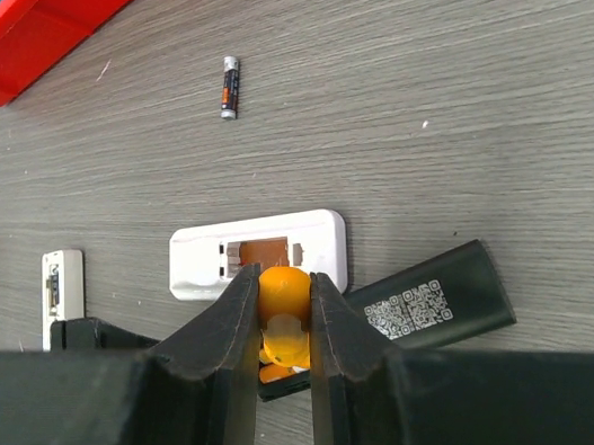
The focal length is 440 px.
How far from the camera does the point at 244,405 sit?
3.09 inches

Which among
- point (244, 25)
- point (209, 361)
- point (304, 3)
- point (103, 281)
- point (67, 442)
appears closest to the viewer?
point (67, 442)

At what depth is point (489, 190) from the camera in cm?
20.7

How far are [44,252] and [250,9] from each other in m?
0.31

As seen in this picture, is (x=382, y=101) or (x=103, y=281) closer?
(x=382, y=101)

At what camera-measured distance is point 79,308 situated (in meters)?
0.38

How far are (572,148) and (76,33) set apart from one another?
0.41 meters

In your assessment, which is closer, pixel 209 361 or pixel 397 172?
pixel 209 361

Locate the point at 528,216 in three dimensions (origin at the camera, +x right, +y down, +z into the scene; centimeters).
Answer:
(10.3, -0.3, 19.7)

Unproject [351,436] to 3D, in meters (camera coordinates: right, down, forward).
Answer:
(0.007, 0.027, 0.055)

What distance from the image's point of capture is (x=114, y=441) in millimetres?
31

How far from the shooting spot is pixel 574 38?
19.2cm

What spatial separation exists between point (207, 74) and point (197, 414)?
30.5cm

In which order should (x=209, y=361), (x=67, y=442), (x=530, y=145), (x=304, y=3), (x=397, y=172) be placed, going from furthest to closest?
(x=304, y=3)
(x=397, y=172)
(x=530, y=145)
(x=209, y=361)
(x=67, y=442)

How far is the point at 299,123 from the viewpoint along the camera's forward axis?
271 millimetres

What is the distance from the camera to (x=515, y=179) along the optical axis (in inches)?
7.90

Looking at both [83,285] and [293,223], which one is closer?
[293,223]

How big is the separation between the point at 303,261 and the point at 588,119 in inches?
5.73

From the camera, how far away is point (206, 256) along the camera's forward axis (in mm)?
275

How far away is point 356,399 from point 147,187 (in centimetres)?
33.1

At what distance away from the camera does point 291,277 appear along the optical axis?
5.06 inches

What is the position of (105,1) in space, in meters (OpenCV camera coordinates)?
(-0.160, -0.185, 0.366)

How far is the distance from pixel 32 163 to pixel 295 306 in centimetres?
44.4
